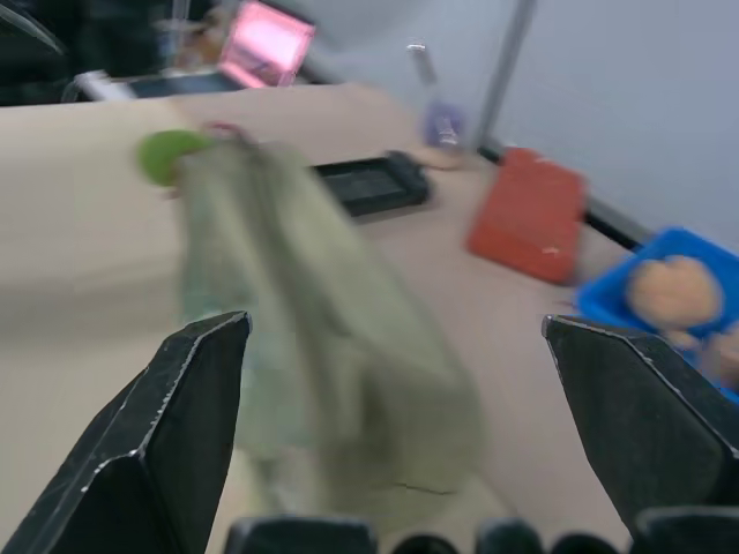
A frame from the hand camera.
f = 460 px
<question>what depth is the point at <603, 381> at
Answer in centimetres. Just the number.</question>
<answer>8.1</answer>
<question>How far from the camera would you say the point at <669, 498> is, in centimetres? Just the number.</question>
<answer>6.6</answer>
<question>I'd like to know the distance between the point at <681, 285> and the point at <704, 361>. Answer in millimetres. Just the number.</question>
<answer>73</answer>
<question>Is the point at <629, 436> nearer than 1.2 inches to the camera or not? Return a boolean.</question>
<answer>false</answer>
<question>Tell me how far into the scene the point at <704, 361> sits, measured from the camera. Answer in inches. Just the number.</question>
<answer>16.5</answer>
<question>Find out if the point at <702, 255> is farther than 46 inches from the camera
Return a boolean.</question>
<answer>false</answer>
